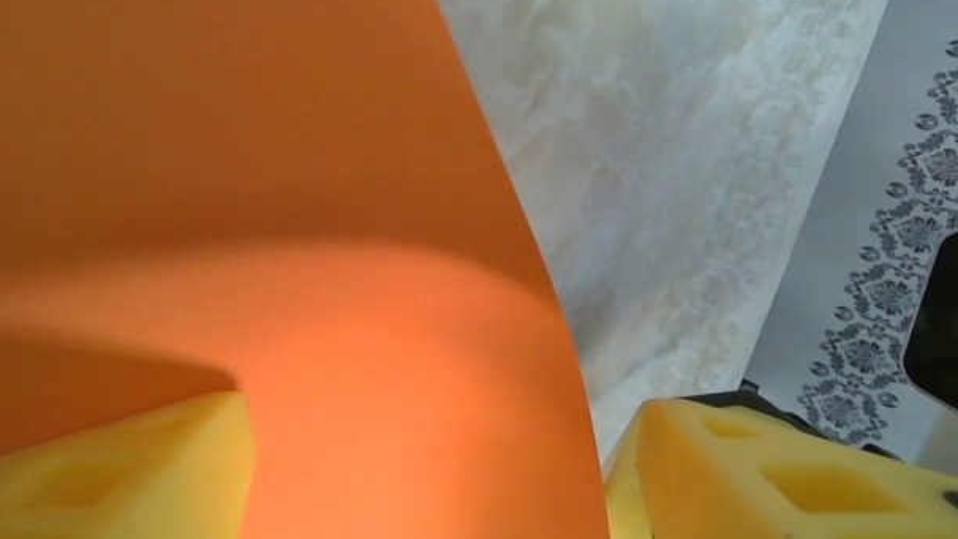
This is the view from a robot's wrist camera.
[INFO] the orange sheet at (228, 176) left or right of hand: Left.
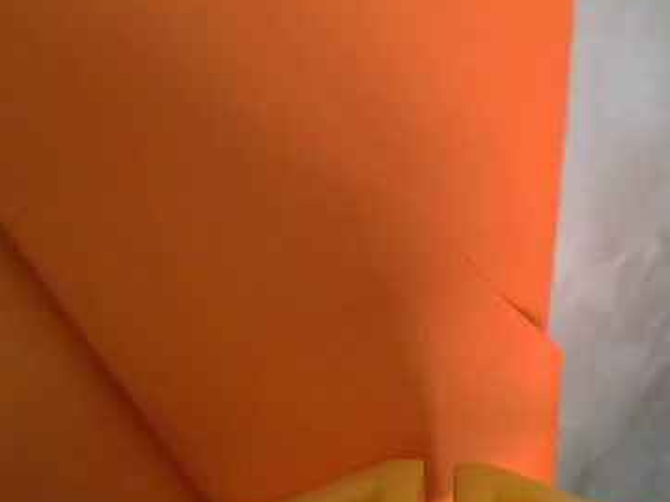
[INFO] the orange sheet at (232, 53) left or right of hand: Left.
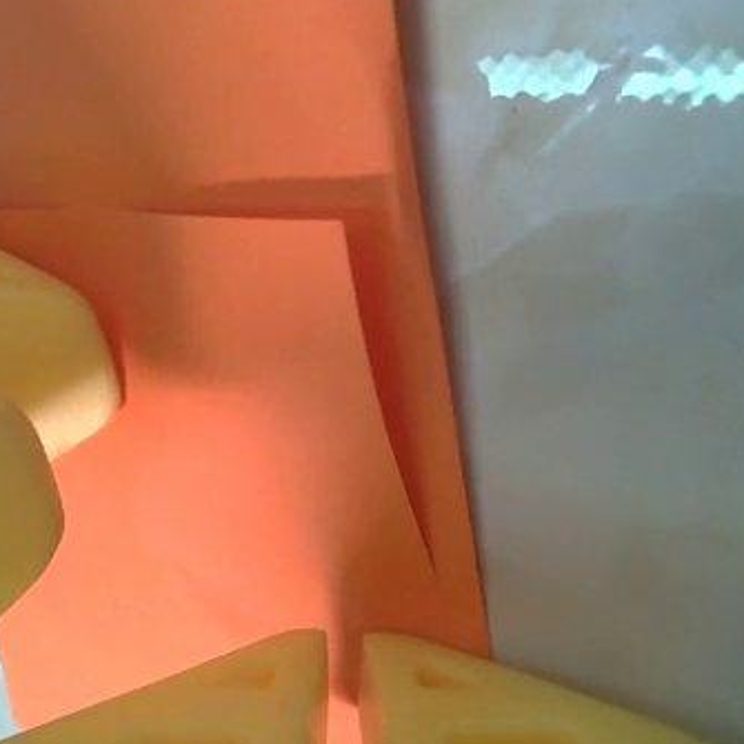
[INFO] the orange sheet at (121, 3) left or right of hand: Left.
